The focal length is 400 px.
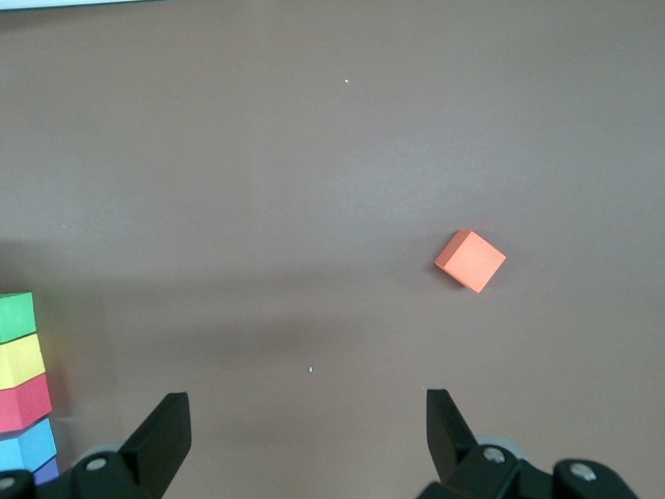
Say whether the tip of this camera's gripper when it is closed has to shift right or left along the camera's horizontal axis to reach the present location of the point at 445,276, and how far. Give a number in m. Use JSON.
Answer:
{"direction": "right", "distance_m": 0.173}

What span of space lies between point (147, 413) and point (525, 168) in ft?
2.23

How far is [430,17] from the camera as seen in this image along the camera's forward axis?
0.57 meters

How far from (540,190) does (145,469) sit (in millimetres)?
603

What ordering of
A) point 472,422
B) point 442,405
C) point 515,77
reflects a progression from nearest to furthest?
point 442,405
point 515,77
point 472,422

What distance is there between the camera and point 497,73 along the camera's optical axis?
22.45 inches

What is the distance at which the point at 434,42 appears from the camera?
0.57 meters

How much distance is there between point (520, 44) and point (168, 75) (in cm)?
50.8

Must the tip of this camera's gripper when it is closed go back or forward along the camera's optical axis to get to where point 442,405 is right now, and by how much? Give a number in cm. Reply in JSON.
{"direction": "back", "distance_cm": 3.0}

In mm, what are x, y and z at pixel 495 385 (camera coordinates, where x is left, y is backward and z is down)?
(-241, -603, 202)

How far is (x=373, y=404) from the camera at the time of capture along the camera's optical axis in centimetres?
61.0

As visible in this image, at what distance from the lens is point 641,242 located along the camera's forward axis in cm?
58.1

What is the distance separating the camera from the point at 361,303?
599mm

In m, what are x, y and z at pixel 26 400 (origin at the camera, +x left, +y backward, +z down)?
(0.447, -0.578, 0.217)

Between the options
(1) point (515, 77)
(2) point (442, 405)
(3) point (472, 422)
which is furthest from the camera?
(3) point (472, 422)

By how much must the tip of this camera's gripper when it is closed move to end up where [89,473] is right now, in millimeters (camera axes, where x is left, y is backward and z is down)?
(50, 65, -4)

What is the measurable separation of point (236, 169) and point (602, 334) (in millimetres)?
594

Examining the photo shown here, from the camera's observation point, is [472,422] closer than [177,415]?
No

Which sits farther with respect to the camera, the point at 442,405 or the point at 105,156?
the point at 105,156

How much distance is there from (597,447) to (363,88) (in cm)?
64.2

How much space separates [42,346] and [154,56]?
47.3 centimetres

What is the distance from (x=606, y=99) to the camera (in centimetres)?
56.8

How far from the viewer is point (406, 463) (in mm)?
614

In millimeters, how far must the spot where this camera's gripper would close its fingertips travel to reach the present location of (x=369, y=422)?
495

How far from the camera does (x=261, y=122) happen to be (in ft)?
1.92

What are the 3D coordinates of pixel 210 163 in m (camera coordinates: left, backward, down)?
(0.183, -0.591, -0.129)
